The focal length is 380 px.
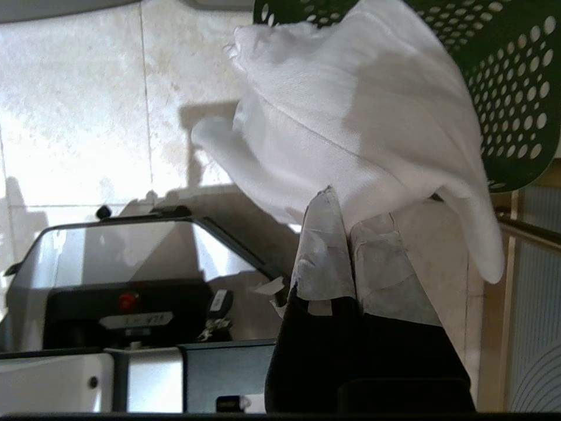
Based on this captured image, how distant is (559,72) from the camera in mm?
445

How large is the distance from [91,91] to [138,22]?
174 millimetres

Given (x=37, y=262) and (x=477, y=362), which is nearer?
(x=37, y=262)

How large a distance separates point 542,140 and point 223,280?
1.613 feet

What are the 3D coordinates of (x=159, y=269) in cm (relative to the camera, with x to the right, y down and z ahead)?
(-18.6, 9.1, 61.5)

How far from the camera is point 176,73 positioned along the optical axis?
2.637 ft

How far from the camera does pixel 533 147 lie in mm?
486

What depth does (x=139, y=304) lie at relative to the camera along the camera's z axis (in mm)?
635

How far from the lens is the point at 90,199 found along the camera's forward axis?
90.8 cm

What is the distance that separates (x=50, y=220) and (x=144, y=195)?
0.26 metres

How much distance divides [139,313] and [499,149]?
628 millimetres

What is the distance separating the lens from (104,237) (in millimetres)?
615

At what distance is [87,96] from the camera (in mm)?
840

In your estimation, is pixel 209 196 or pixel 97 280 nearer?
pixel 97 280

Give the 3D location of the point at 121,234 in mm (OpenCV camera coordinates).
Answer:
(-242, 37, 609)

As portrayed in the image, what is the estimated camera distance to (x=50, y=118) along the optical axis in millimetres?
859

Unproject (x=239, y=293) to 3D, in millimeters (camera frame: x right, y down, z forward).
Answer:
(-63, 129, 604)

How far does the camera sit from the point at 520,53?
51.4 centimetres

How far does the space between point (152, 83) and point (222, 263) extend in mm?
442

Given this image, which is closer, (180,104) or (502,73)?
(502,73)

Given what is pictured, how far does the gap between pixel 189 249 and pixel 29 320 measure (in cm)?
31.0
